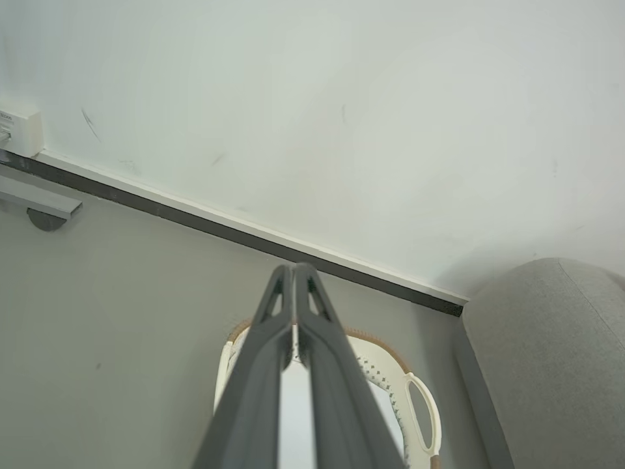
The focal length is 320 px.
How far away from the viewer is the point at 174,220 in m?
0.75

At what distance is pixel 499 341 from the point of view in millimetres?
619

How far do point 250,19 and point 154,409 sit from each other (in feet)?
2.08

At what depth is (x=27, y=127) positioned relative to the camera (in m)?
0.58

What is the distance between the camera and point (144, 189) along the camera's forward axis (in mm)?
697

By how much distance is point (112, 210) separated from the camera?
2.296ft

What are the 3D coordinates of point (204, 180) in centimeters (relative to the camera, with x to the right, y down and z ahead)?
(-24.0, -11.9, 69.1)

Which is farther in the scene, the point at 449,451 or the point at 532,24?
the point at 449,451

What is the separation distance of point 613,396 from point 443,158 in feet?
1.50

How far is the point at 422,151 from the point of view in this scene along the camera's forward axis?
2.119 ft

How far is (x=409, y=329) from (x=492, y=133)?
47.4cm

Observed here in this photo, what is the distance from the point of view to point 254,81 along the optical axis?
0.57 m

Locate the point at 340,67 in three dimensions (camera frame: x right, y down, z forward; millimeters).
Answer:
(47, -287, 561)

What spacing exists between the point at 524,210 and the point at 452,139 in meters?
0.25

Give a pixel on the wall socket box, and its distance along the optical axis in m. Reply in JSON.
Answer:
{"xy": [13, 129], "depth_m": 0.578}

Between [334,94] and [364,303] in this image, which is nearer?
[334,94]

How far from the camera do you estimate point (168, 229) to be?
72.6 cm

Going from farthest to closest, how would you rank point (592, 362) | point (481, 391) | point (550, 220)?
point (550, 220) > point (481, 391) > point (592, 362)
